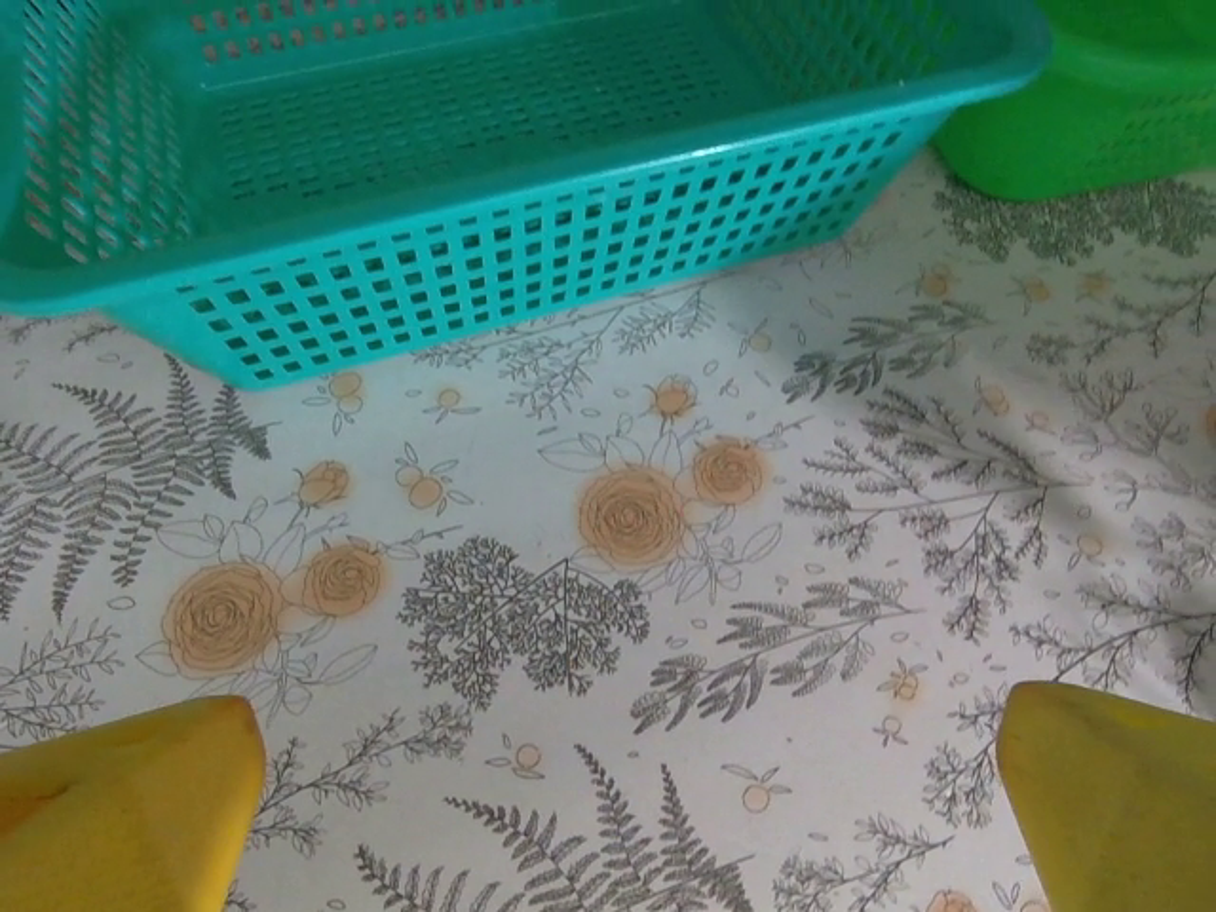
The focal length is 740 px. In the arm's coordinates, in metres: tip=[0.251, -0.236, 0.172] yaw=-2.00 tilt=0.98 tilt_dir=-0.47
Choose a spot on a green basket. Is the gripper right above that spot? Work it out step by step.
Green basket: at (1121, 109)
Going straight down, the gripper lands at: (597, 823)
Error right in the image ≈ 0.203 m
Error up in the image ≈ 0.244 m
Image right, in the arm's axes = (cos(yaw), sin(yaw)) = (cos(-2.00), sin(-2.00)) = (-0.416, -0.909)
Image up, in the arm's axes = (-sin(yaw), cos(yaw)) = (0.909, -0.416)
Move = error right × image right + error up × image up = 0.203 × (-0.416, -0.909) + 0.244 × (0.909, -0.416) = (0.137, -0.286) m
New position = tip + move = (0.251, -0.236) + (0.137, -0.286) = (0.388, -0.522) m
Distance to move = √(0.137² + (-0.286)²) = 0.317 m
Lined up (within 0.02 m)? 0.317 ≥ 0.02, so no
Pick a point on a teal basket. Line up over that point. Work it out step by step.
Teal basket: at (289, 189)
Going straight down, the gripper lands at: (597, 823)
Error right in the image ≈ -0.145 m
Error up in the image ≈ 0.266 m
Image right, in the arm's axes = (cos(yaw), sin(yaw)) = (cos(-2.00), sin(-2.00)) = (-0.416, -0.909)
Image up, in the arm's axes = (-sin(yaw), cos(yaw)) = (0.909, -0.416)
Move = error right × image right + error up × image up = -0.145 × (-0.416, -0.909) + 0.266 × (0.909, -0.416) = (0.302, 0.021) m
New position = tip + move = (0.251, -0.236) + (0.302, 0.021) = (0.553, -0.215) m
Distance to move = √(0.302² + 0.021²) = 0.303 m
Lined up to begin with (within 0.02 m)? 0.303 ≥ 0.02, so no
